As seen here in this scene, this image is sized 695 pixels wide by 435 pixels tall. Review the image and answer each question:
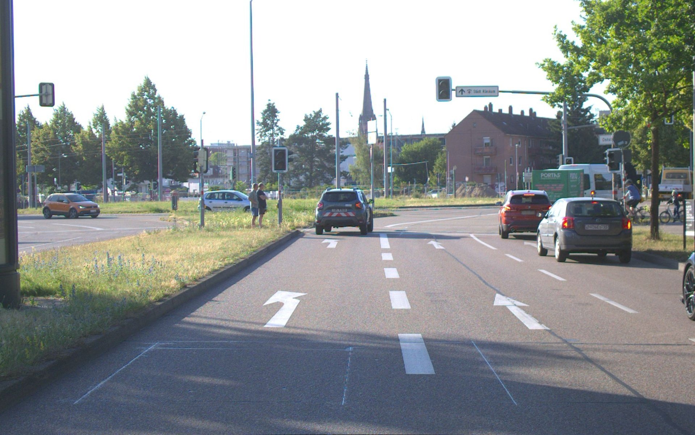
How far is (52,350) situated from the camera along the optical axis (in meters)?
10.4

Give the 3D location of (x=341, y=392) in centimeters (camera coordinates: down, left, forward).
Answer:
(140, 3, 976)

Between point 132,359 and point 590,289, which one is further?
point 590,289

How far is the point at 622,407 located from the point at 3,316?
21.2ft

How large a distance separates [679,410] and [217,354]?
4.72 m

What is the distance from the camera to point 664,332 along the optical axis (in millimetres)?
14153

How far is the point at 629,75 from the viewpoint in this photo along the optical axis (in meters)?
31.4

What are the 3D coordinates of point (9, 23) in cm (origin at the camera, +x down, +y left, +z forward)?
(-223, 396, 1464)

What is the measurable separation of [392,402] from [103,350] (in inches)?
133

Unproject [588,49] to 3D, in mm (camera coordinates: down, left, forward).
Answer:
(-4323, -6471, 32951)

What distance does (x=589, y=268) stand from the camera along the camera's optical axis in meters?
25.6

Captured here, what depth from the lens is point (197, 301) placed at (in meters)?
17.3

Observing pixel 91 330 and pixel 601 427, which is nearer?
pixel 601 427

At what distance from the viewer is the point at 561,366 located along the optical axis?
36.8ft

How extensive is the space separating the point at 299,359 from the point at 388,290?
26.2 feet

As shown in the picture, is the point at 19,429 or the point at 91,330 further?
the point at 91,330

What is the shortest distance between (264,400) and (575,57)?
2515 cm

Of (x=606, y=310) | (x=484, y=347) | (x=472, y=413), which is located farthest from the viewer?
(x=606, y=310)

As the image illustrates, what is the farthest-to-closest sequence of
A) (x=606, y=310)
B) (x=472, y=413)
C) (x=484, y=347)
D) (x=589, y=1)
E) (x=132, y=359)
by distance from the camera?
(x=589, y=1) > (x=606, y=310) > (x=484, y=347) > (x=132, y=359) > (x=472, y=413)

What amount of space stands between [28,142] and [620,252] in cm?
1645

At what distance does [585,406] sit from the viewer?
925cm

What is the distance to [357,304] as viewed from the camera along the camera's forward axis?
1726 cm

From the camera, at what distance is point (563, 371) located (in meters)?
11.0
